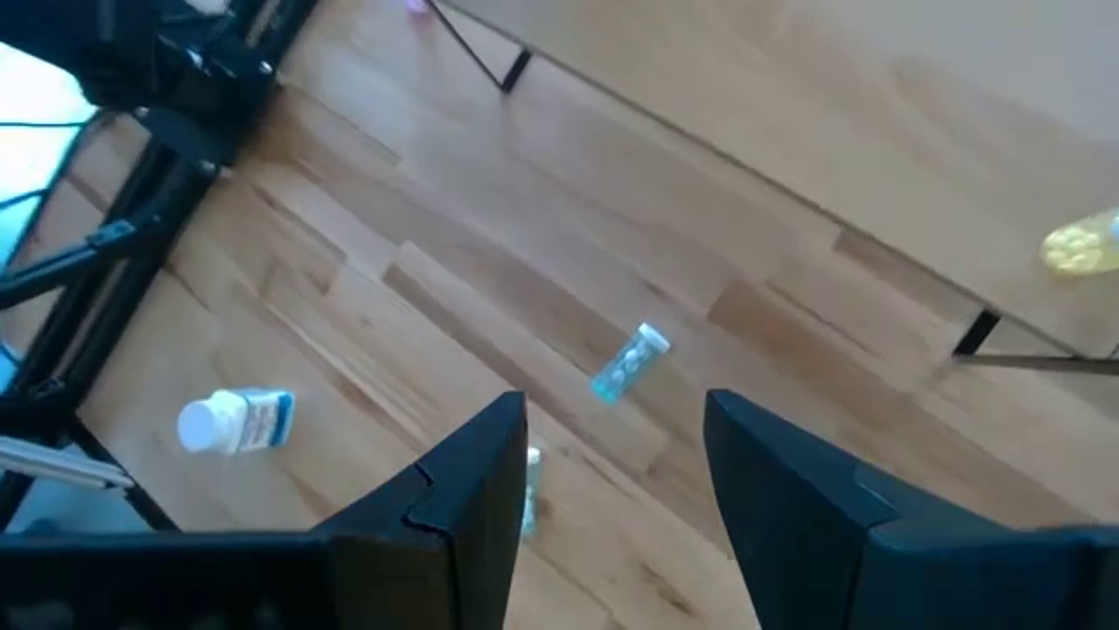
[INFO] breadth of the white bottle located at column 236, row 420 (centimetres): 5
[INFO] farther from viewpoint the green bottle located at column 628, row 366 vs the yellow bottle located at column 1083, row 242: green bottle
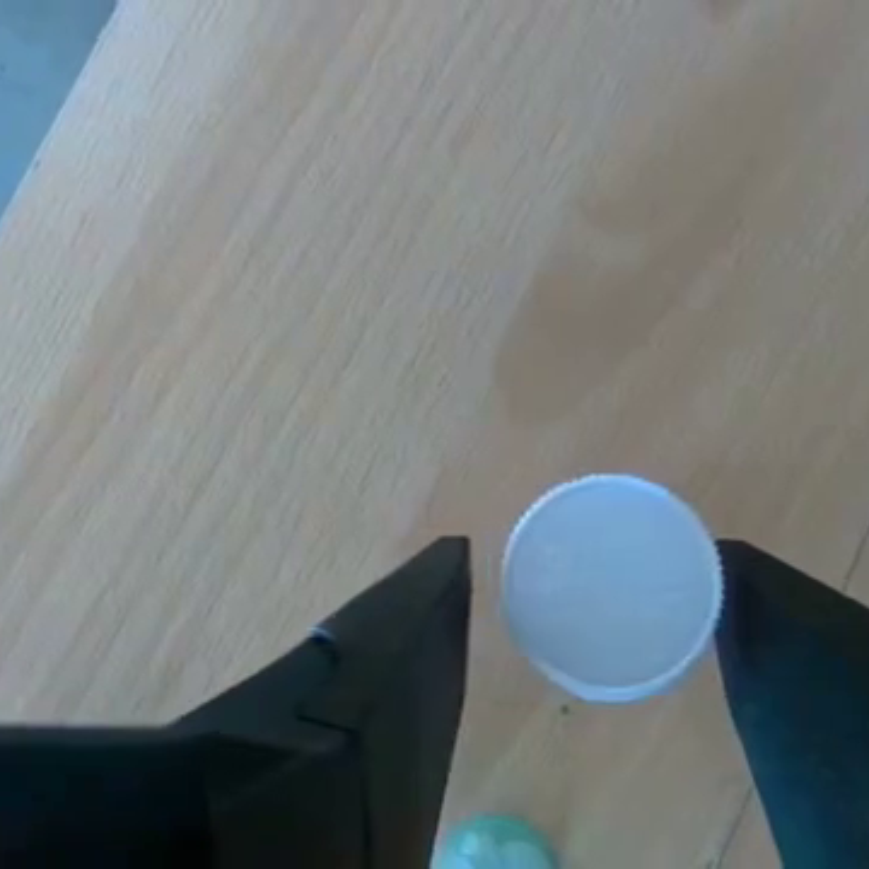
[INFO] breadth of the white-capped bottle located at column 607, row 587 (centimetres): 3
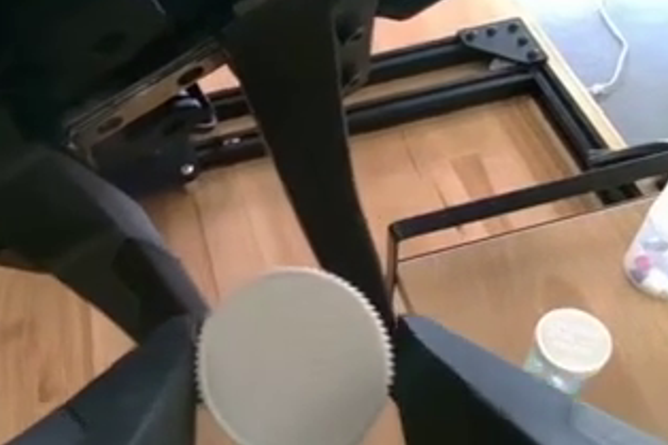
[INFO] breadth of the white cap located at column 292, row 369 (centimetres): 3
